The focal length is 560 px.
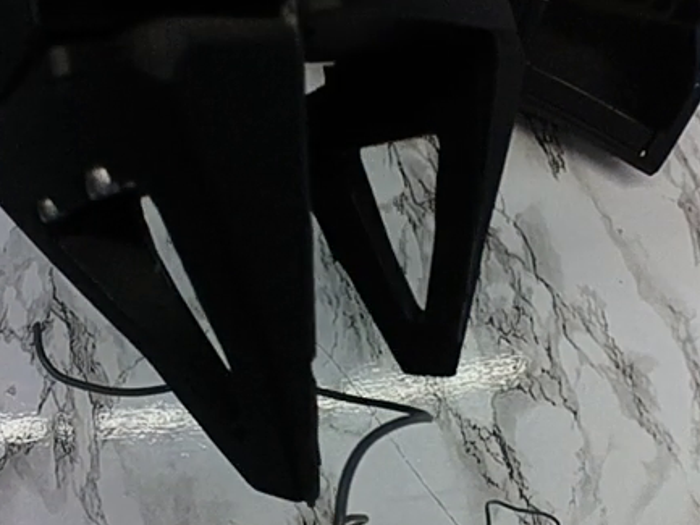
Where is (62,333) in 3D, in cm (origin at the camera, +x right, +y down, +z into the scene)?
(-16.4, 4.0, 28.7)

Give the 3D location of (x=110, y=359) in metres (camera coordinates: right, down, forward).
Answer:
(-0.132, 0.053, 0.286)

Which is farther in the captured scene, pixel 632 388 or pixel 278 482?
pixel 632 388

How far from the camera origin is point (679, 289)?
1.079 feet

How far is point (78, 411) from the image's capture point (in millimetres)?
277

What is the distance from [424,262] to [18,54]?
0.270 meters

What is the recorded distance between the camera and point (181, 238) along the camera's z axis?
6.5 cm

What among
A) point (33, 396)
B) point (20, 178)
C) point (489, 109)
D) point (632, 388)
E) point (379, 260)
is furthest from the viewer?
point (632, 388)

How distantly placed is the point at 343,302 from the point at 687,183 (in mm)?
265

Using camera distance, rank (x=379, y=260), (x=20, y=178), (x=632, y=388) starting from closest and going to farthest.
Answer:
(x=20, y=178), (x=379, y=260), (x=632, y=388)

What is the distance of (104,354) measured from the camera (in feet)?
0.940

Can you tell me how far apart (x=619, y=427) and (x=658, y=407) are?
3.2 centimetres

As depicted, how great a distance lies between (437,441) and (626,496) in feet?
0.424

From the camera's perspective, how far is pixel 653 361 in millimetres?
315

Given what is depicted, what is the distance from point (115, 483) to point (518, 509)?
0.736 ft

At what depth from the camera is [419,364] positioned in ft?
0.447

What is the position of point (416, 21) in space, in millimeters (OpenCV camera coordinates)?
(11, -39, 85)

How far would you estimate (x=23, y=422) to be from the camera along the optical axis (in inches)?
10.67

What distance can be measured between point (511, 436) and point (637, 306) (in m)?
0.119

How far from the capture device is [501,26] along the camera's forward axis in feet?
0.339

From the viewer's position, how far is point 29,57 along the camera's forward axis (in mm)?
63

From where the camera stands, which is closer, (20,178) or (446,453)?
(20,178)

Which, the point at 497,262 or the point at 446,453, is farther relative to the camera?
the point at 497,262
